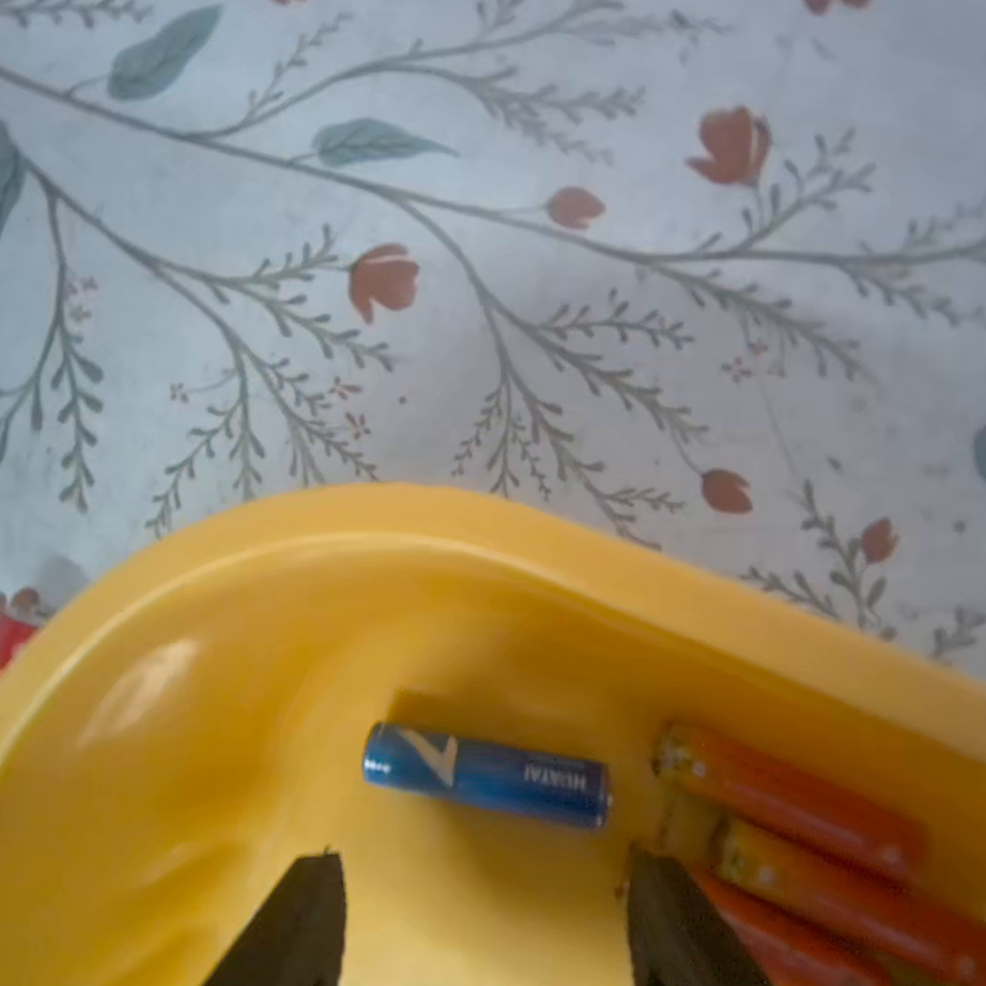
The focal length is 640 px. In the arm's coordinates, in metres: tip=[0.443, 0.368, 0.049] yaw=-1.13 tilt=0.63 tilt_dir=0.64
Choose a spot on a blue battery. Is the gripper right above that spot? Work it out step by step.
Blue battery: at (494, 776)
Spot straight below the gripper: (506, 847)
Error right in the image ≈ -0.001 m
Error up in the image ≈ 0.013 m
Image right, in the arm's axes = (cos(yaw), sin(yaw)) = (cos(-1.13), sin(-1.13)) = (0.427, -0.904)
Image up, in the arm's axes = (-sin(yaw), cos(yaw)) = (0.904, 0.427)
Move = error right × image right + error up × image up = -0.001 × (0.427, -0.904) + 0.013 × (0.904, 0.427) = (0.011, 0.006) m
New position = tip + move = (0.443, 0.368) + (0.011, 0.006) = (0.454, 0.374) m
Length of the move = √(0.011² + 0.006²) = 0.013 m
Lined up (within 0.02 m)? 0.013 < 0.02, so yes
